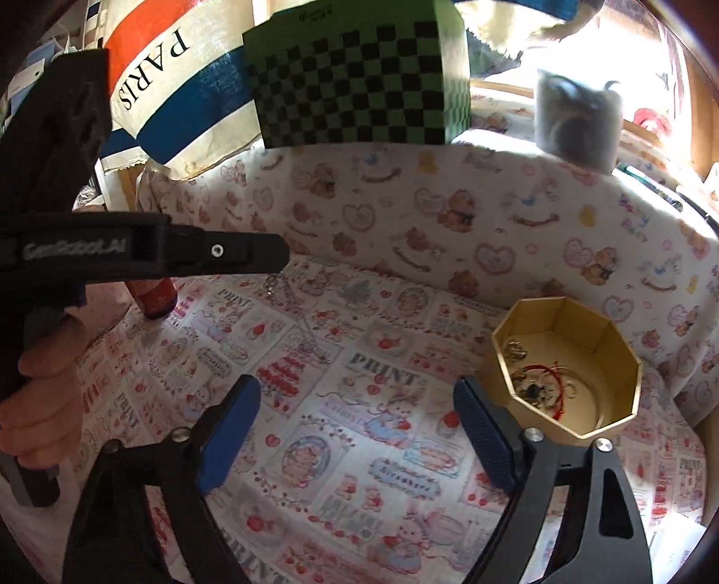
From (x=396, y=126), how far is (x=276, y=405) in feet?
0.71

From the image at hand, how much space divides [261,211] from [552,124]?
12.97 inches

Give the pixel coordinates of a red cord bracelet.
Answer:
(551, 382)

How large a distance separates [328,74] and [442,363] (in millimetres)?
236

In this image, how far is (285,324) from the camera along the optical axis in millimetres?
242

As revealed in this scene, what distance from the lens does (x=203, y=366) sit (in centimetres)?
20.7

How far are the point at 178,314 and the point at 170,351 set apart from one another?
0.199 feet

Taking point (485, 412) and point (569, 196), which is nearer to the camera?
point (485, 412)

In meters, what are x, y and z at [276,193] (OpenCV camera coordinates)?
(-0.094, -0.126, 0.290)

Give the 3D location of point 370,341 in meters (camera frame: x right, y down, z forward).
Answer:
(0.011, 0.031, 0.222)

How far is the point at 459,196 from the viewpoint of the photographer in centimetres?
19.5

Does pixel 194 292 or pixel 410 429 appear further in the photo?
pixel 194 292

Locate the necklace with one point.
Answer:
[277,288]

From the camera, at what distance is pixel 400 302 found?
25.3cm

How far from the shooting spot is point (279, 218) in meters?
0.31

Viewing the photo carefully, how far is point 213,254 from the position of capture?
0.10 metres

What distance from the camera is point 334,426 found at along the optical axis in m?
0.17

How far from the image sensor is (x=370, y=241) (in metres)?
0.27

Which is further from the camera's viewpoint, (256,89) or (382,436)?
(256,89)
